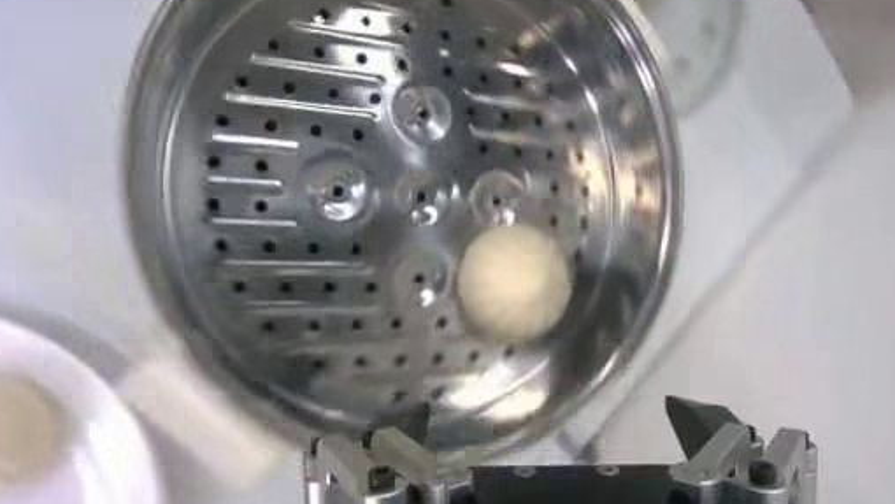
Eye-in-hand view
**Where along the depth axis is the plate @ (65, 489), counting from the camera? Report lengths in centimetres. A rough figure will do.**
41 cm or so.

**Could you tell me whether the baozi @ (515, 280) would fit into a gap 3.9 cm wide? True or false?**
False.

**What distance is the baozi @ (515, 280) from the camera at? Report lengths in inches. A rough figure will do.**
Around 14 in.

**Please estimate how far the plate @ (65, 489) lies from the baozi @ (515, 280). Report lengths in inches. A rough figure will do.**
Roughly 14 in.

